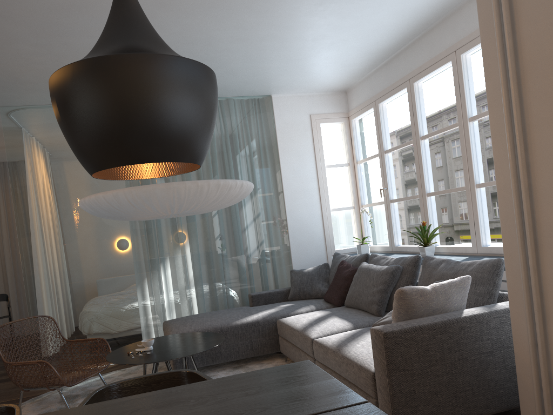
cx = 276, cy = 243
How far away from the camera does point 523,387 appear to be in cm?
229

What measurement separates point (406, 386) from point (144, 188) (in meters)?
2.18

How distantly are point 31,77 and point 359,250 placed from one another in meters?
3.68

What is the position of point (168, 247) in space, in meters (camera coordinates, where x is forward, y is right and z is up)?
(5.26, -1.19, -0.05)

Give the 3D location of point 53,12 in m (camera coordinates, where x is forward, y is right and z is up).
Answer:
(3.09, -1.45, 1.49)

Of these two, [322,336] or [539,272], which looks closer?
[539,272]

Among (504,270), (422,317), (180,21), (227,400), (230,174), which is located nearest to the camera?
(227,400)

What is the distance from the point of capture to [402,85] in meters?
4.65

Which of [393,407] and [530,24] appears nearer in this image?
[530,24]

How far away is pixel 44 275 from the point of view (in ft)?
16.2

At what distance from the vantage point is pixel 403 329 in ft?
7.95

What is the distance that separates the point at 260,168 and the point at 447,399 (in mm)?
3658

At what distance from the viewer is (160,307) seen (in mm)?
5237

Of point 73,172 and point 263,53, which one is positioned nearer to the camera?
point 263,53

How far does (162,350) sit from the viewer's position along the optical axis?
3370 millimetres

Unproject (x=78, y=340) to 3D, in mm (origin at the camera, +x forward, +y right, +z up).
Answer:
(4348, -1802, -885)

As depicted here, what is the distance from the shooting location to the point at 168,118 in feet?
3.53

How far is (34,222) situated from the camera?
490cm

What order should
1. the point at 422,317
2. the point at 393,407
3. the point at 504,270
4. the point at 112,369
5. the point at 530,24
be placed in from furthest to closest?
the point at 112,369 → the point at 504,270 → the point at 422,317 → the point at 393,407 → the point at 530,24

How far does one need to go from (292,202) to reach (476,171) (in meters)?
15.4

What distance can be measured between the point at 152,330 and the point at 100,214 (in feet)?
6.05

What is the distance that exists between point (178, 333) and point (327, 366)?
5.20ft

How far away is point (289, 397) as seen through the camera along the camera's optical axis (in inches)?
60.7
